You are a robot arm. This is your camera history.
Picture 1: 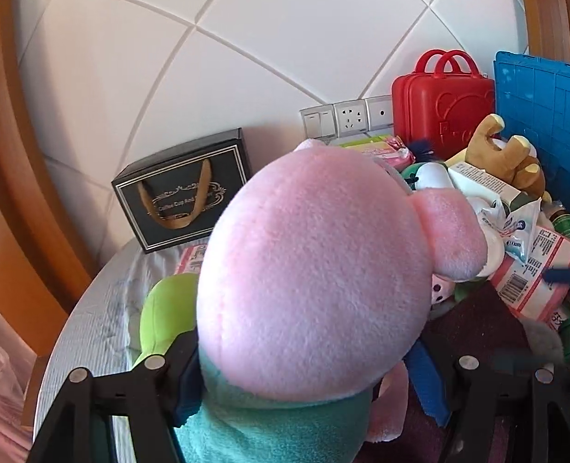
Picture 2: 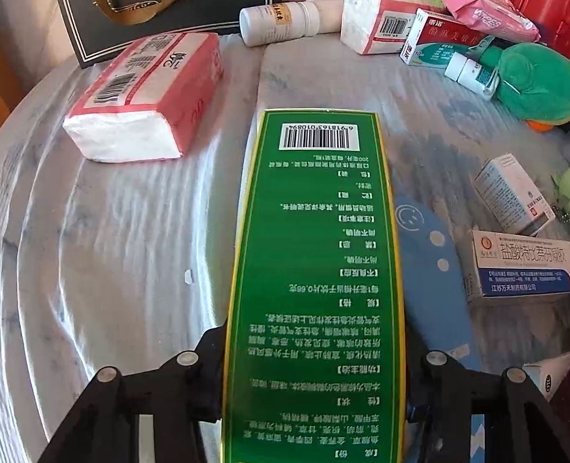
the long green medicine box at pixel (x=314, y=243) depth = 0.088 m
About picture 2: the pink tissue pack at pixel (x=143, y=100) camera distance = 0.138 m
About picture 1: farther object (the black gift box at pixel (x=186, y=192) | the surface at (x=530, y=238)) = the black gift box at pixel (x=186, y=192)
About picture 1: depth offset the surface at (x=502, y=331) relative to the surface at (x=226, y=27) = -0.307 m
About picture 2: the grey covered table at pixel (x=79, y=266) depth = 0.140 m
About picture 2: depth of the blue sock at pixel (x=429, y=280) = 0.130 m
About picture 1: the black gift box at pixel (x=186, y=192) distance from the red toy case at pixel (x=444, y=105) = 0.558 m
